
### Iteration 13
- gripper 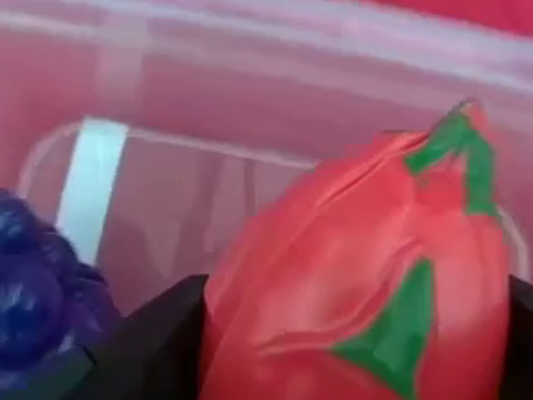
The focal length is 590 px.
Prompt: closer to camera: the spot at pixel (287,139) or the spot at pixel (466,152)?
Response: spot at pixel (466,152)

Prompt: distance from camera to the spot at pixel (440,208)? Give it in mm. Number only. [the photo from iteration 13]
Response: 82


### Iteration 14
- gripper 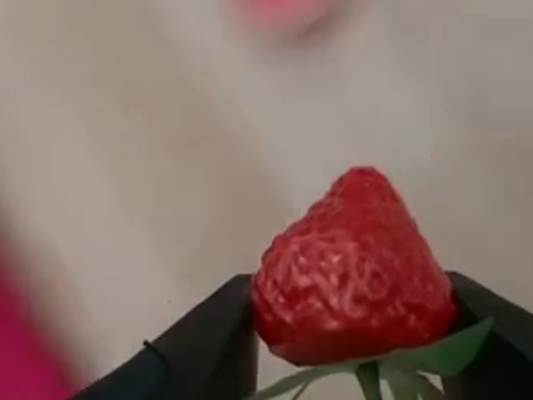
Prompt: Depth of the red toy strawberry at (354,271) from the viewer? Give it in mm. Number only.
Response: 84

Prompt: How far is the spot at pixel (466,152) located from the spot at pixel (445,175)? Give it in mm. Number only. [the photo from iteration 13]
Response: 6

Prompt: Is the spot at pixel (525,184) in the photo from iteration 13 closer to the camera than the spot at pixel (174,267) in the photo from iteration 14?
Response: yes

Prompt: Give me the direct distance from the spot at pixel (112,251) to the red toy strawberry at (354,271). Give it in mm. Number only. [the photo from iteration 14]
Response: 127

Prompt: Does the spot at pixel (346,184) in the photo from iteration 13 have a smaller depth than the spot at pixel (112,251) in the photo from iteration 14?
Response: yes

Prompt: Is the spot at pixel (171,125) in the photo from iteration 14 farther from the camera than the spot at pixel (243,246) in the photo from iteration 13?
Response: yes

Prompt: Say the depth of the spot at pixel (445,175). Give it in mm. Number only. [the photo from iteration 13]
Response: 85

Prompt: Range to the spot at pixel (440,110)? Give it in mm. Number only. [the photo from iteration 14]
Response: 153

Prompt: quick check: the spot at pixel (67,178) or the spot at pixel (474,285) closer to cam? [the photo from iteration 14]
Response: spot at pixel (474,285)

